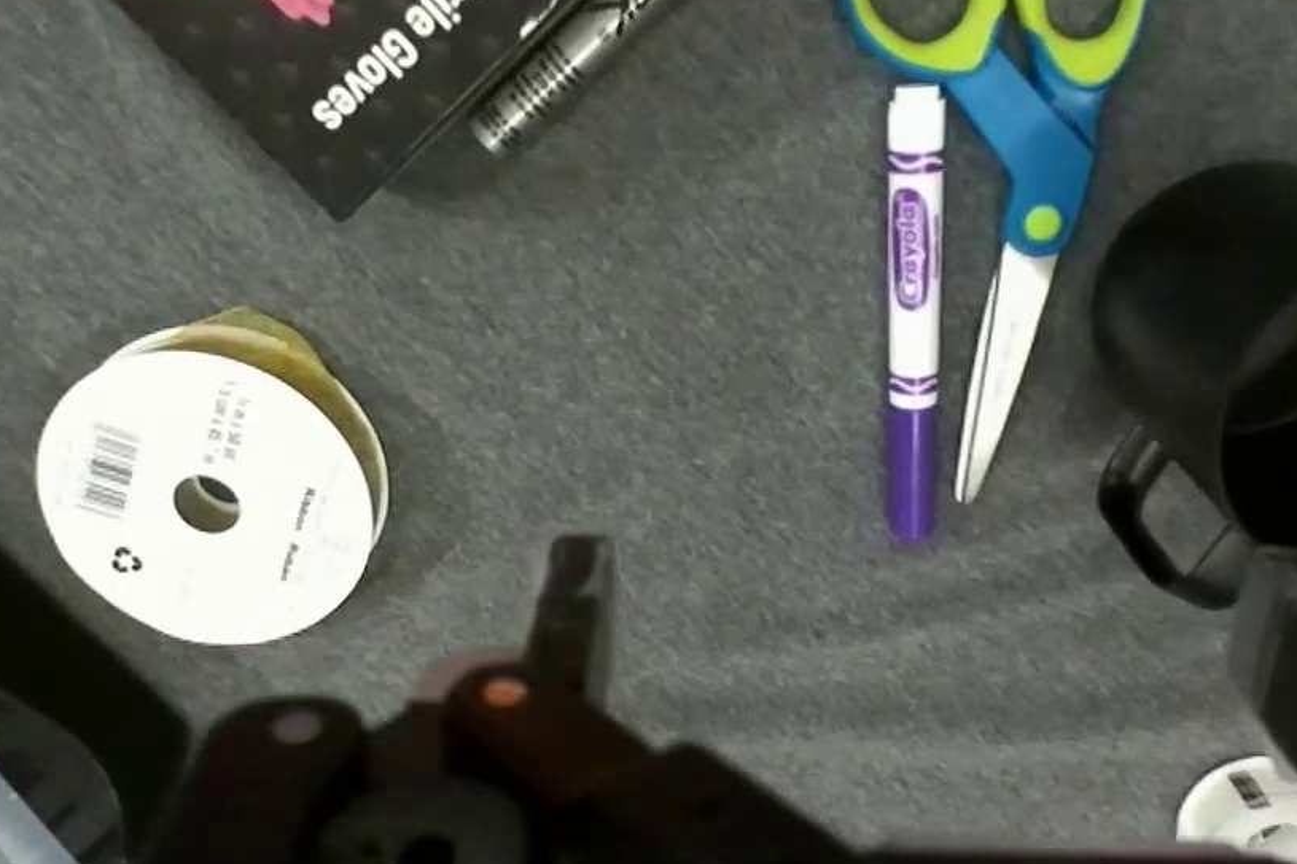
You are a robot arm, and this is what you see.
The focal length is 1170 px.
I'm wondering whether the ribbon spool @ [212, 455] is less wide than 18 cm. Return a boolean.
true
Where along the depth axis is the purple cap @ [912, 424], counting from the camera? Answer in centimeters. Roughly is fine.
36 cm
